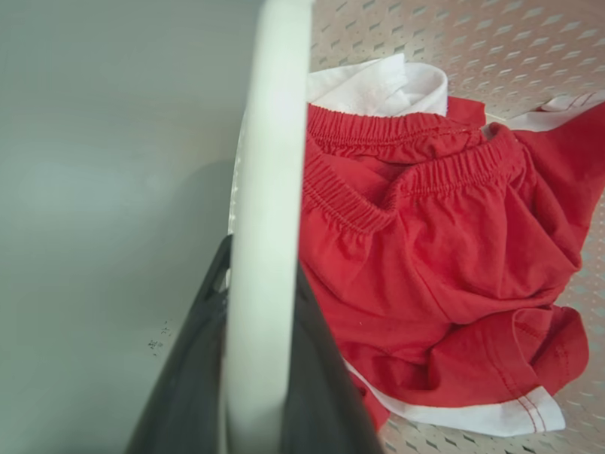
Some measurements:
### The point at (594, 331) is further than the point at (25, 297) by how much (inches)? No need to be exact.
3 in

### The point at (499, 110) is further than the point at (17, 339) by how much (inches)? No need to be exact.
3 in

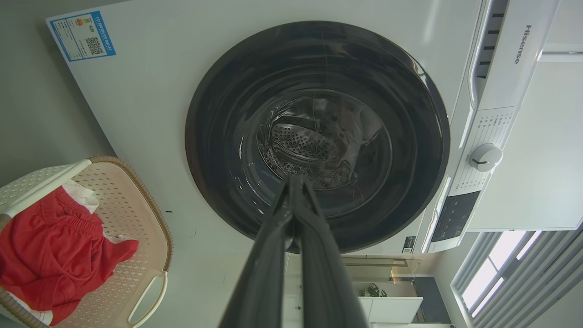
### The point at (132, 251) is further than the point at (72, 283) by how much (inches)? No need to be exact.
5 in

